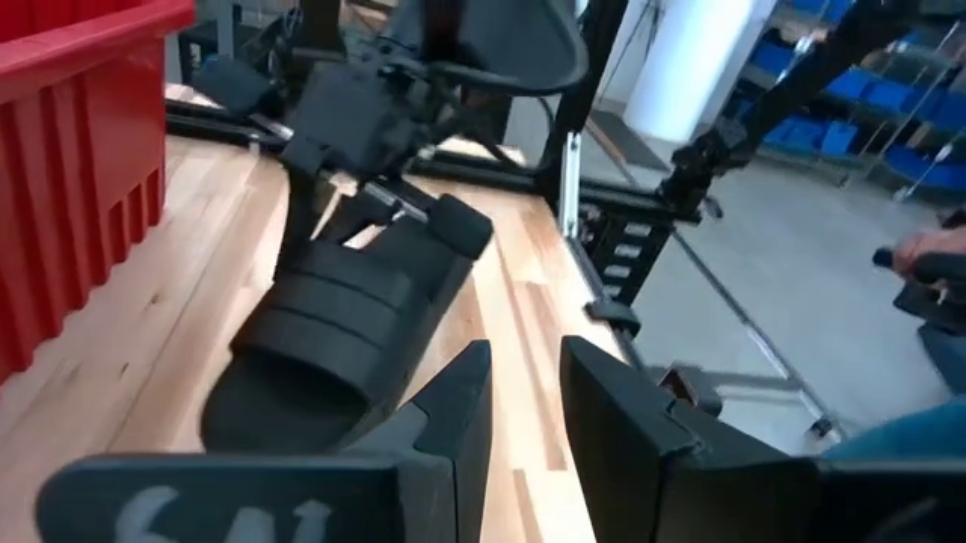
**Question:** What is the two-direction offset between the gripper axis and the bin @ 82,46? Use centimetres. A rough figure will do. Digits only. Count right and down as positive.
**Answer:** [-24, -8]

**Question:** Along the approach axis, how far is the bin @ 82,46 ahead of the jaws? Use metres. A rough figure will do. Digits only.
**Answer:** 0.20

